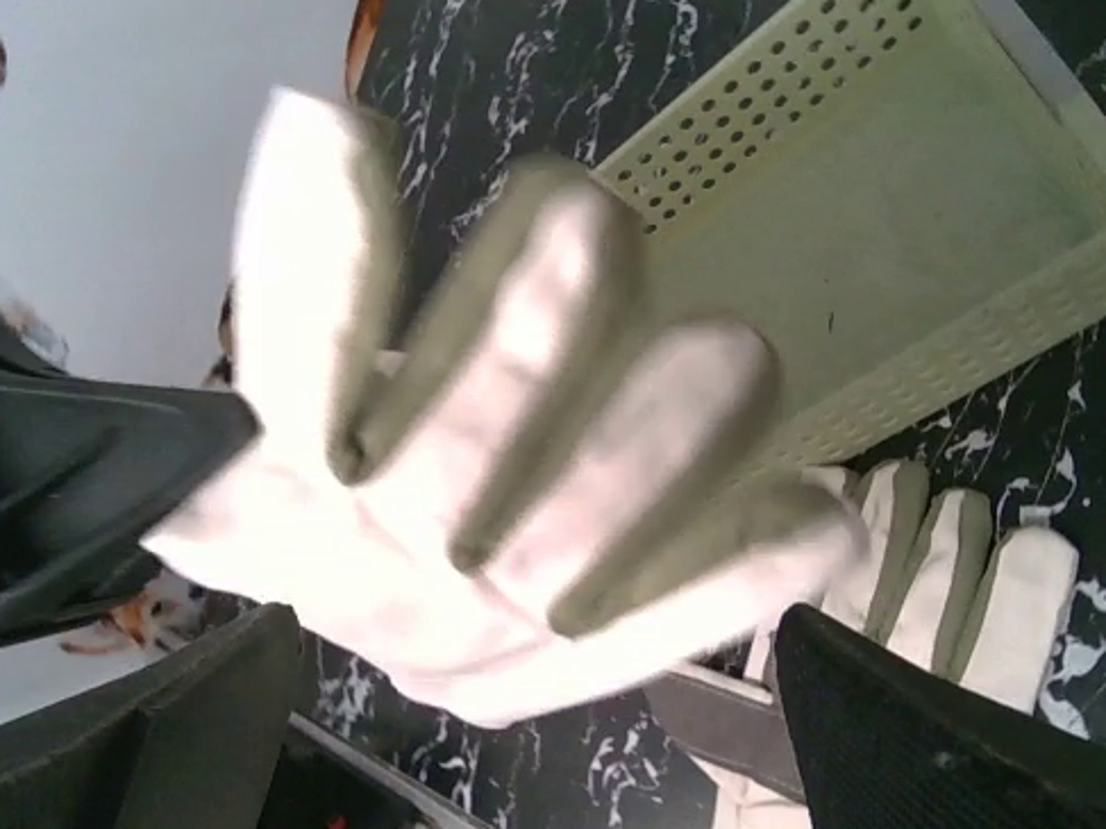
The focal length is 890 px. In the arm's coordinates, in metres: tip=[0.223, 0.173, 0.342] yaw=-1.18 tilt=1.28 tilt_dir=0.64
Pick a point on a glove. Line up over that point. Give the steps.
Glove: at (523, 521)
Spot straight below the gripper: (1029, 736)
Gap right in the image ≈ -0.028 m
Gap up in the image ≈ 0.030 m
Image right, in the arm's axes = (cos(yaw), sin(yaw)) = (cos(-1.18), sin(-1.18)) = (0.381, -0.925)
Image up, in the arm's axes = (-sin(yaw), cos(yaw)) = (0.925, 0.381)
Move = gap right * image right + gap up * image up = -0.028 * (0.381, -0.925) + 0.030 * (0.925, 0.381) = (0.017, 0.037) m
Target = tip + move = (0.223, 0.173) + (0.017, 0.037) = (0.240, 0.210) m
Distance to move = sqrt(0.017^2 + 0.037^2) = 0.041 m
Already lined up (within 0.02 m)? 0.041 >= 0.02, so no
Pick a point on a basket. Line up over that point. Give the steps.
Basket: at (893, 185)
Spot straight below the gripper: (1029, 736)
Gap right in the image ≈ -0.018 m
Gap up in the image ≈ 0.287 m
Image right, in the arm's axes = (cos(yaw), sin(yaw)) = (cos(-1.18), sin(-1.18)) = (0.381, -0.925)
Image up, in the arm's axes = (-sin(yaw), cos(yaw)) = (0.925, 0.381)
Move = gap right * image right + gap up * image up = -0.018 * (0.381, -0.925) + 0.287 * (0.925, 0.381) = (0.259, 0.126) m
Target = tip + move = (0.223, 0.173) + (0.259, 0.126) = (0.482, 0.299) m
Distance to move = sqrt(0.259^2 + 0.126^2) = 0.288 m
Already lined up (within 0.02 m)? 0.288 >= 0.02, so no
